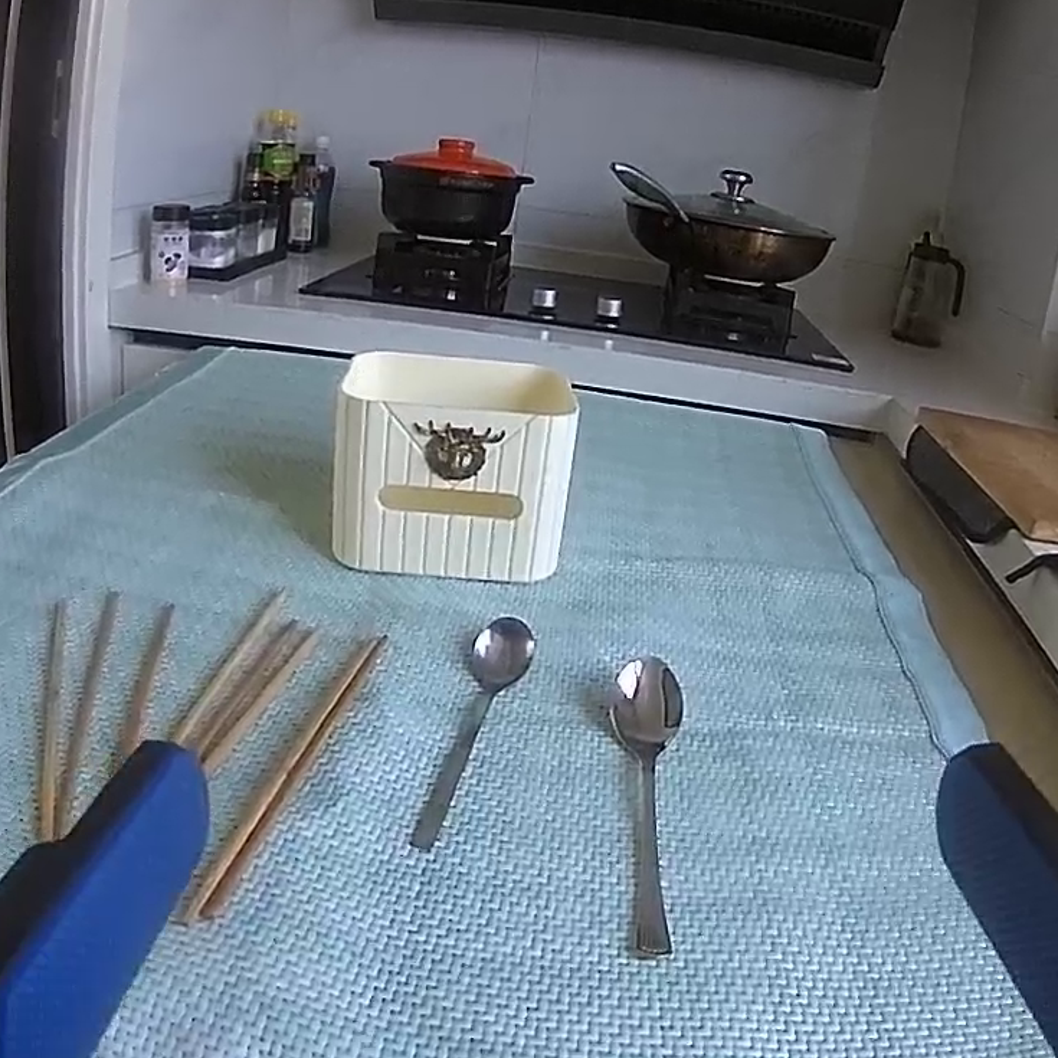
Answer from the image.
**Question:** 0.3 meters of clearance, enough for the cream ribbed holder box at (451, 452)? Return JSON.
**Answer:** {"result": true}

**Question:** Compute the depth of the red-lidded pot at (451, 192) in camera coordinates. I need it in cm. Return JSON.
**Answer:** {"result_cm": 122}

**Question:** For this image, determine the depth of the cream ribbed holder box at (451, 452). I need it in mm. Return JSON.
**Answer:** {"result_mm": 572}

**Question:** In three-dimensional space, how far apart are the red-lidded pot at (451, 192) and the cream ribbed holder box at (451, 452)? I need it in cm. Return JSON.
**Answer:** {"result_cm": 77}

